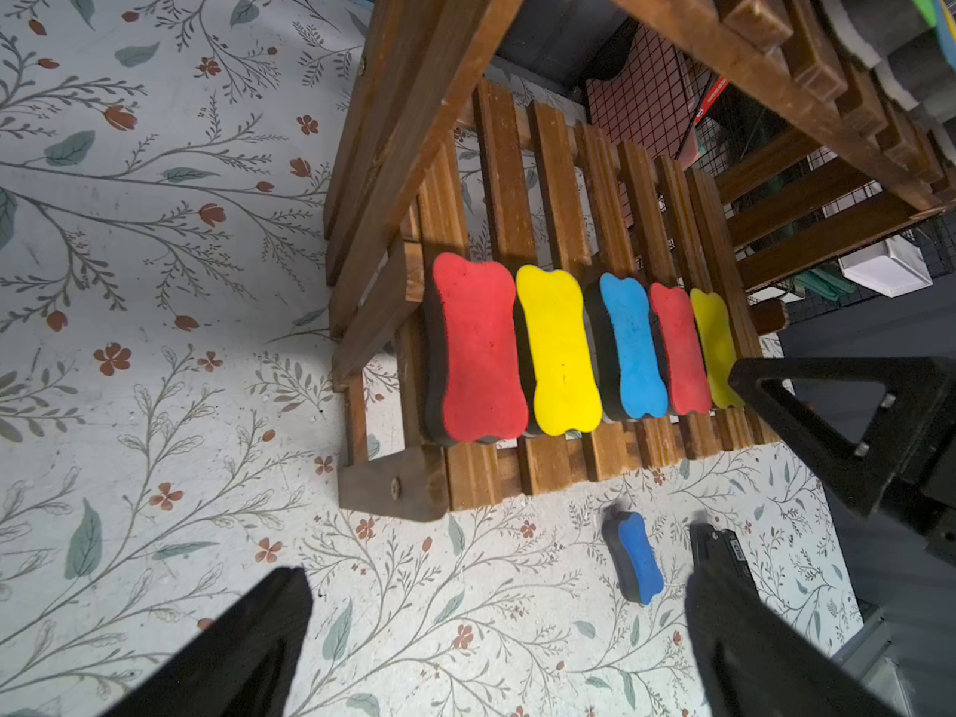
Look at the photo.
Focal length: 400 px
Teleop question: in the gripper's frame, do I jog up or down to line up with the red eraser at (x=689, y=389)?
down

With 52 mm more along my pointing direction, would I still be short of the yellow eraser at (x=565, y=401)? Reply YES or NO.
YES

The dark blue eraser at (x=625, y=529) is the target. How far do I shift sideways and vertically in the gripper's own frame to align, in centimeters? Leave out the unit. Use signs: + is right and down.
11.9, 19.8

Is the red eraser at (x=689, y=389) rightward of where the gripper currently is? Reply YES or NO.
YES

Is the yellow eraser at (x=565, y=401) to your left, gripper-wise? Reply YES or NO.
NO

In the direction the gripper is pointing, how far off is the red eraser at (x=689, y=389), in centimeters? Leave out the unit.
12.0

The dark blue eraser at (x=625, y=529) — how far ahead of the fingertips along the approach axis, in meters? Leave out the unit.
0.191

